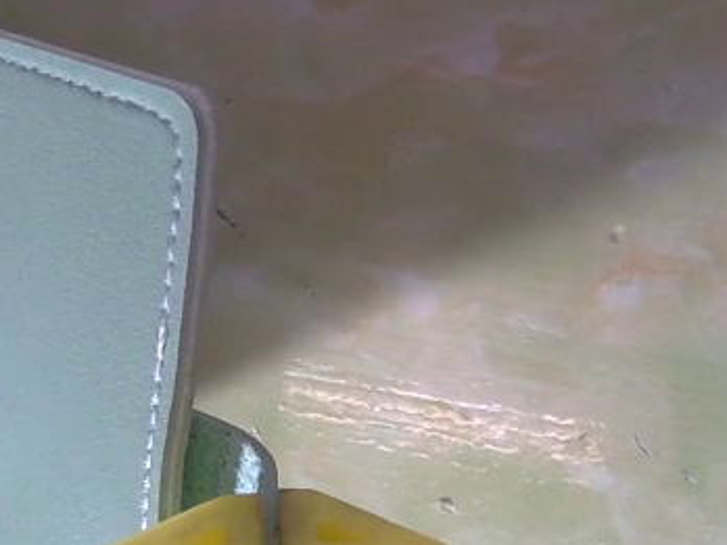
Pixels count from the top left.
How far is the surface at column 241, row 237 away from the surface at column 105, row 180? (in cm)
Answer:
3.1
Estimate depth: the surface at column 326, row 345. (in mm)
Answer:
142
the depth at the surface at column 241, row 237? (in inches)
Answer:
5.4
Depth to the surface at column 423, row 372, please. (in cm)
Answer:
14.2
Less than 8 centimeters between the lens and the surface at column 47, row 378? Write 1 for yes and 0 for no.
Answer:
0
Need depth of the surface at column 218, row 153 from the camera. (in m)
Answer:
0.132
